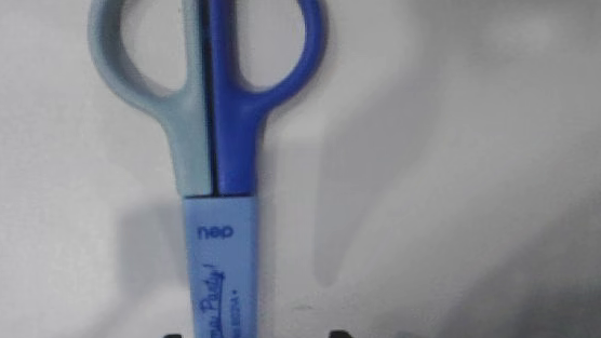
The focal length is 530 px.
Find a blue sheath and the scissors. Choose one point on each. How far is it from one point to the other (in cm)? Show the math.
Blue sheath: pixel (219, 224), depth ~ 13.1 cm
Scissors: pixel (210, 119), depth ~ 12.9 cm
Offset across the image ~ 2.6 cm
Depth offset = 13.1 - 12.9 = 0.2 cm
Straight-line distance = sqrt(offset across the image**2 + depth offset**2) = sqrt(2.6**2 + 0.2**2) = 2.6 cm
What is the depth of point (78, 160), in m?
0.133
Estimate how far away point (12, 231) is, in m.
0.138
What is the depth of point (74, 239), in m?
0.138
